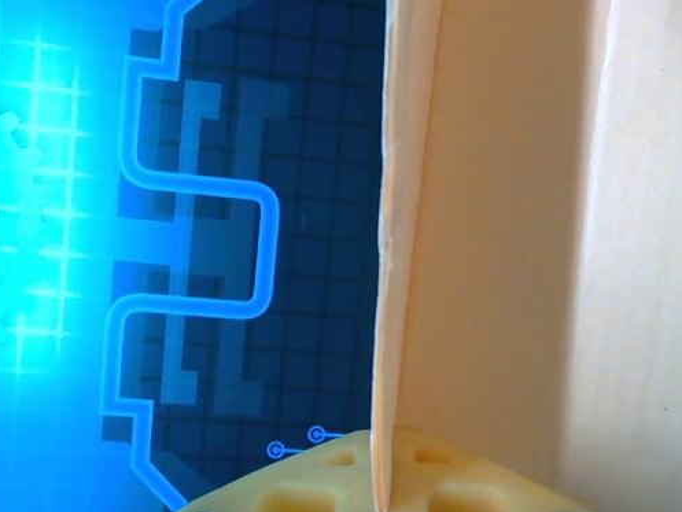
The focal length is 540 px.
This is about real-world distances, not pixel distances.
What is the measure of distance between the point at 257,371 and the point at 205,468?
11.0 centimetres

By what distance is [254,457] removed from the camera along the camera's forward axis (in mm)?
535

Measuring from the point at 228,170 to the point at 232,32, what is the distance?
130 millimetres

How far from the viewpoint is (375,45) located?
0.516m

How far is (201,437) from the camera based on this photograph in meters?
0.532

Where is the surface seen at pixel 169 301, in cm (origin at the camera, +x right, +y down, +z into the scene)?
(-16.3, 4.4, 52.4)

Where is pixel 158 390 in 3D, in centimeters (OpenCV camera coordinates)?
(-17.6, 13.1, 52.8)

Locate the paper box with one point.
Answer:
(489,209)

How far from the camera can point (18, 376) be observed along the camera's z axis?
523mm

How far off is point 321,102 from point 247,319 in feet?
0.726

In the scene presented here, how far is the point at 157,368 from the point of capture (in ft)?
1.728

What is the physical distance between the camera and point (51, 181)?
514mm

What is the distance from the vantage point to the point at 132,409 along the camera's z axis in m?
0.528

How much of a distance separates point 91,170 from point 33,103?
7.8 centimetres

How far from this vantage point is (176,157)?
0.516 m
